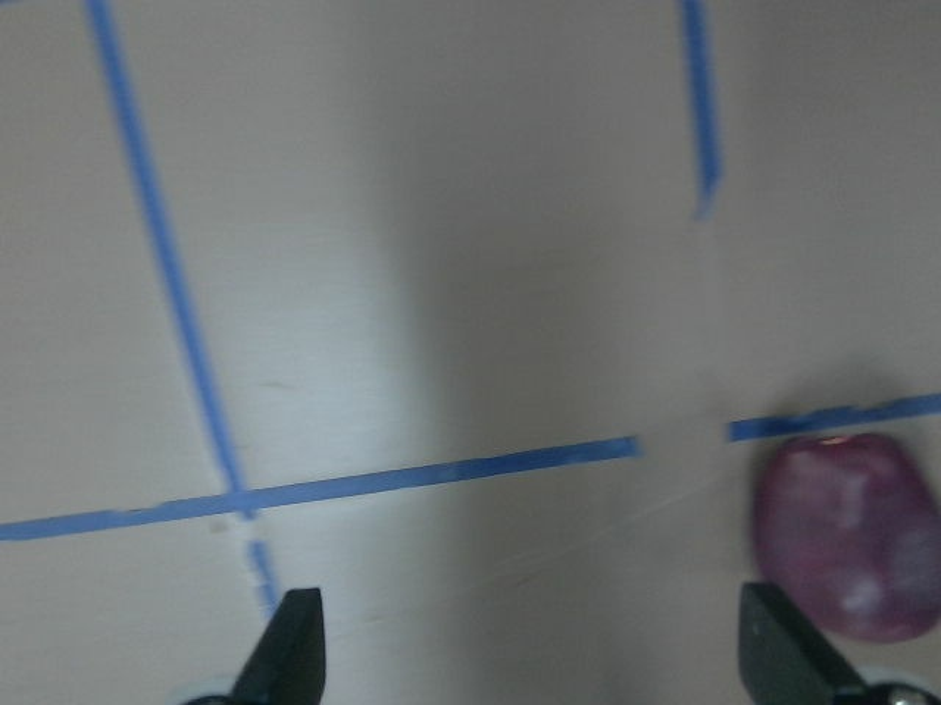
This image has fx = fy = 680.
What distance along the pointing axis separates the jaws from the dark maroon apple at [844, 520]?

5.7 in.

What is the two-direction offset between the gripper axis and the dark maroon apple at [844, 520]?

Right: 6.0 in / down: 1.3 in.

